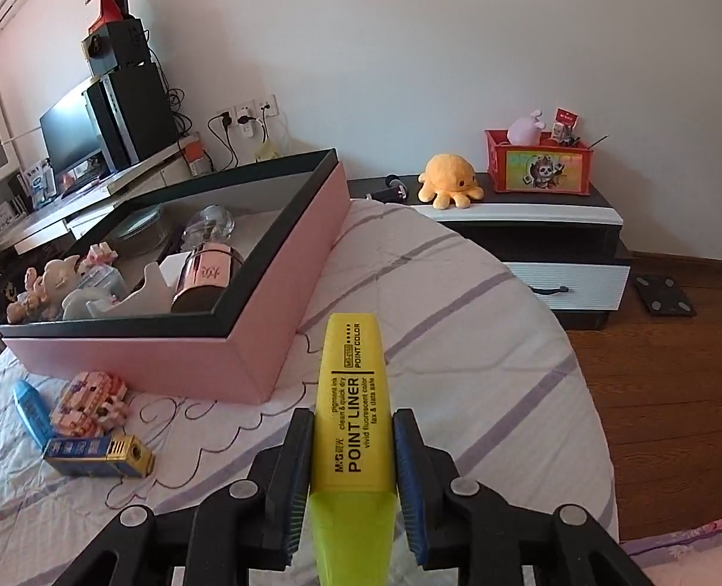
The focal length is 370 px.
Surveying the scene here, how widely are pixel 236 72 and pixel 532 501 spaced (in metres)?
1.482

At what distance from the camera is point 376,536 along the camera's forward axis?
0.086 metres

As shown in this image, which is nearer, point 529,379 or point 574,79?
point 529,379

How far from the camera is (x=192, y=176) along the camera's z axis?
129.5 centimetres

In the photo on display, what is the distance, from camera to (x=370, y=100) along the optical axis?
3.825ft

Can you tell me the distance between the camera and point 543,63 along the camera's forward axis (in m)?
0.955

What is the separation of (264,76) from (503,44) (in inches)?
33.28

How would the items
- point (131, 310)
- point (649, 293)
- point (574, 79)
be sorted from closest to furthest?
point (131, 310)
point (574, 79)
point (649, 293)

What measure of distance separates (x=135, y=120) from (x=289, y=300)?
4.170 ft

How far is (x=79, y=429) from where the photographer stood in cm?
15.4

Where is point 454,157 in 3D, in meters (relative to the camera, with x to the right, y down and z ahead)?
(0.273, -0.404, 1.005)

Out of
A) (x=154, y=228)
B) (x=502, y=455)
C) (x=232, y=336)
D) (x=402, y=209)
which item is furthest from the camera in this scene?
(x=154, y=228)

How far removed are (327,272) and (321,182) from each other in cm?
7.3

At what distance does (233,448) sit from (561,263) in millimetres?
1058

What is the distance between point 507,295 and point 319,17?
4.141 ft

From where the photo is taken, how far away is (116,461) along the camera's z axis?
0.439 feet

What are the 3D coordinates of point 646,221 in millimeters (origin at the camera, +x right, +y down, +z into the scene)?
(1197, -335, 1179)

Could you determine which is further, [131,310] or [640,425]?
[640,425]

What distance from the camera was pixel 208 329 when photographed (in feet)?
0.487

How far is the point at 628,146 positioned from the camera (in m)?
1.030

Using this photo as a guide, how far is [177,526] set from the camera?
0.060 metres

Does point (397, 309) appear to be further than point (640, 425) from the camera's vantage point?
No

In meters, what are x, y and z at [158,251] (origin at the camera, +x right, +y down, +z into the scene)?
(-0.218, -0.050, 0.353)
